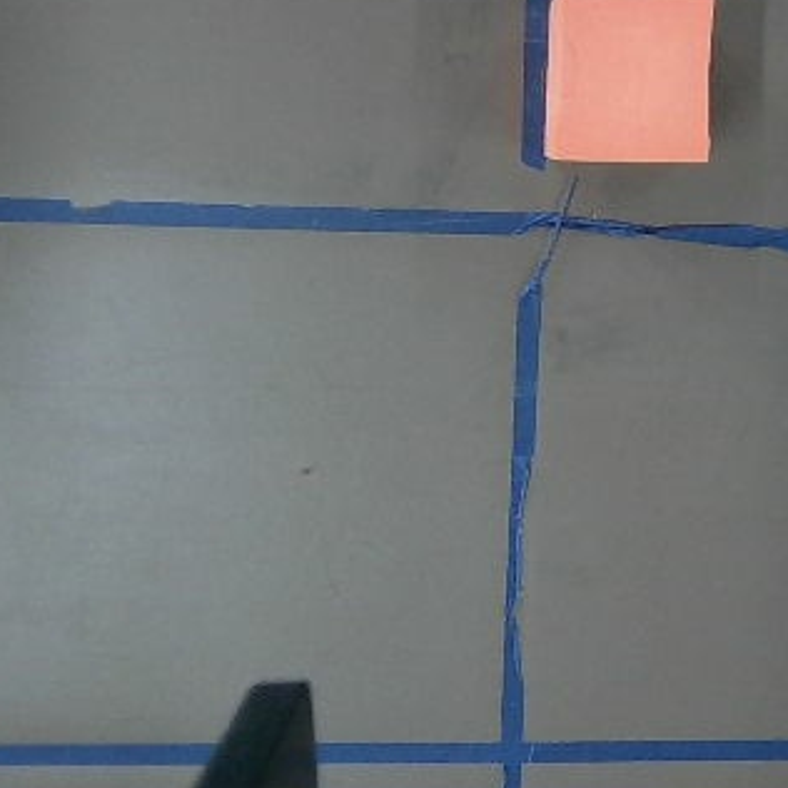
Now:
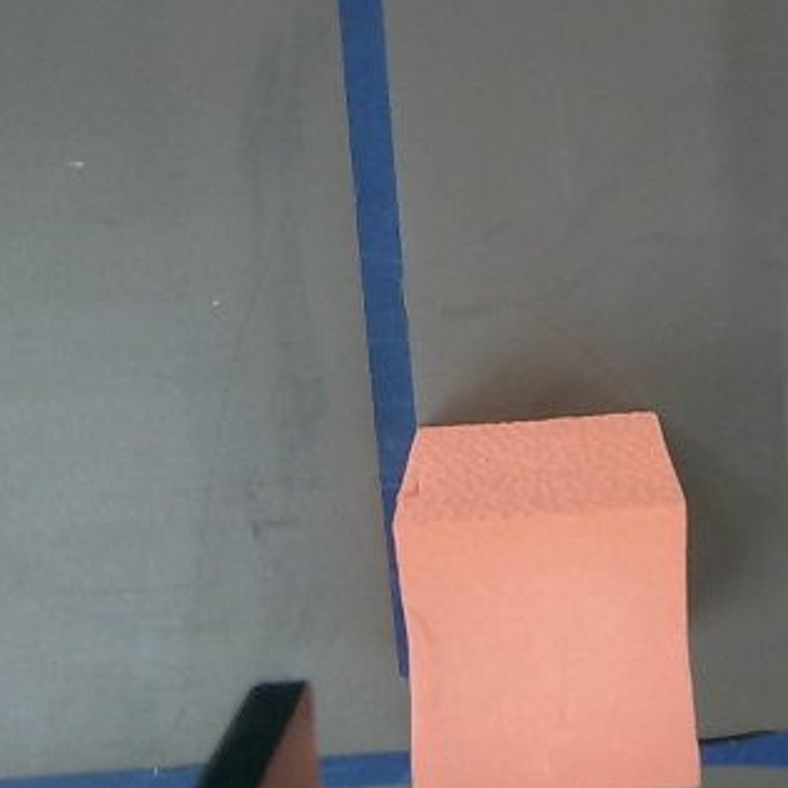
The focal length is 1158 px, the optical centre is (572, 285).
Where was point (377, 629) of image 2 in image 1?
[512, 131]
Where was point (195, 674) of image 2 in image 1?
[399, 148]
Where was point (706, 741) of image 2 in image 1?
[701, 227]
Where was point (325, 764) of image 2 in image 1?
[470, 216]
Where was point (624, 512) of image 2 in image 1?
[680, 0]
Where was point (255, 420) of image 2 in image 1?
out of view
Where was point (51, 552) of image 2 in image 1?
[325, 60]
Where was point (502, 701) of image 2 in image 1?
[604, 104]
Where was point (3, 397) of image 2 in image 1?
out of view
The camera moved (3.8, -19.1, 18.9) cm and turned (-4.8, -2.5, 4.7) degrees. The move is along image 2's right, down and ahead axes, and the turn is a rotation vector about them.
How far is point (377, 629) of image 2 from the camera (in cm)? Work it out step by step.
Match in image 1: (512, 131)
Lens distortion: small
Corrected for the turn = (512, 131) rotated by (4.8, 2.5, -4.7) degrees = (545, 35)
Disparity in y = 35 − 629 = -594 px
Pixels from centre = 35 − 285 = -250 px
Depth = (focal length × move down − pixels from centre × move ahead) / disparity = (1158 × (-19.1) − (-250) × 18.9) / (-594) = (-22117.8 − (-4725)) / (-594) = -17392.8 / (-594) = 29.3 cm
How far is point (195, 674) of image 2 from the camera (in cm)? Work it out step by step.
Match in image 1: (399, 148)
Lens distortion: small
Corrected for the turn = (399, 148) rotated by (4.8, 2.5, -4.7) degrees = (434, 62)
Disparity in y = 62 − 674 = -612 px
Pixels from centre = 62 − 285 = -223 px
Depth = (focal length × move down − pixels from centre × move ahead) / disparity = (1158 × (-19.1) − (-223) × 18.9) / (-612) = (-22117.8 − (-4214.7)) / (-612) = -17903.1 / (-612) = 29.3 cm
